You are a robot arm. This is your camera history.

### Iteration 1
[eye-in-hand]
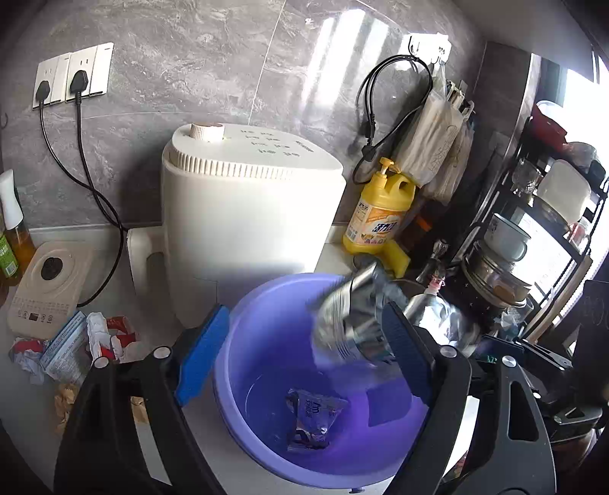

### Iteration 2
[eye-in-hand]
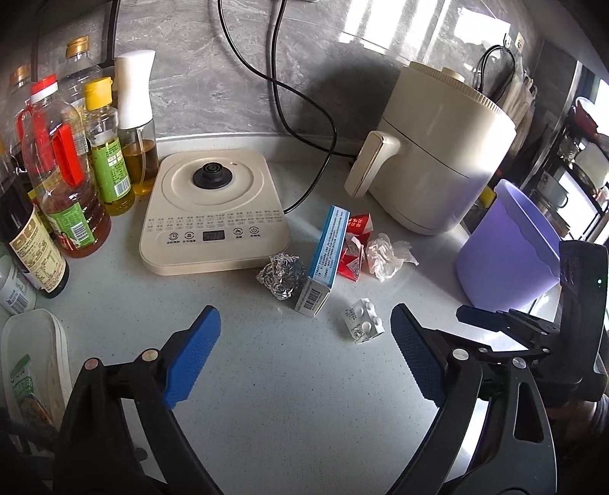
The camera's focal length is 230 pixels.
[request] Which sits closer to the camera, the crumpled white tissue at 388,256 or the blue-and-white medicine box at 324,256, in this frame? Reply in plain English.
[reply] The crumpled white tissue at 388,256 and the blue-and-white medicine box at 324,256 differ in depth, and the closer of them is the blue-and-white medicine box.
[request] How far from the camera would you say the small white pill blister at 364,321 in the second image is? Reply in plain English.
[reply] Looking through the camera, the small white pill blister at 364,321 in the second image is about 219 millimetres away.
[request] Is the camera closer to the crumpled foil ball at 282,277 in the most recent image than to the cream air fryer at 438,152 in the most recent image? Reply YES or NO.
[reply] YES.
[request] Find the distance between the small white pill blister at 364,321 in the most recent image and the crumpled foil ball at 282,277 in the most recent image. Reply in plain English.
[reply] The 3D distance between the small white pill blister at 364,321 in the most recent image and the crumpled foil ball at 282,277 in the most recent image comes to 92 millimetres.
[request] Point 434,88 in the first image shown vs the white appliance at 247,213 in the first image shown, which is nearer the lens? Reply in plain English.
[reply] Of point 434,88 in the first image shown and the white appliance at 247,213 in the first image shown, the lower depth value goes to the white appliance at 247,213 in the first image shown.
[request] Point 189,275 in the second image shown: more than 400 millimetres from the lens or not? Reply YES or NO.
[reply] NO.
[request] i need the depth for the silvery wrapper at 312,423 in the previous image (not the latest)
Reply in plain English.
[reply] The range from the camera to the silvery wrapper at 312,423 in the previous image (not the latest) is 209 millimetres.
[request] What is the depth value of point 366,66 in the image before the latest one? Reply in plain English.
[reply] The distance from the camera to point 366,66 in the image before the latest one is 348 millimetres.
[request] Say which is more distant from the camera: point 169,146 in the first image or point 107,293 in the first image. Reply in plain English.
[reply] For point 169,146 in the first image versus point 107,293 in the first image, the deeper object is point 107,293 in the first image.
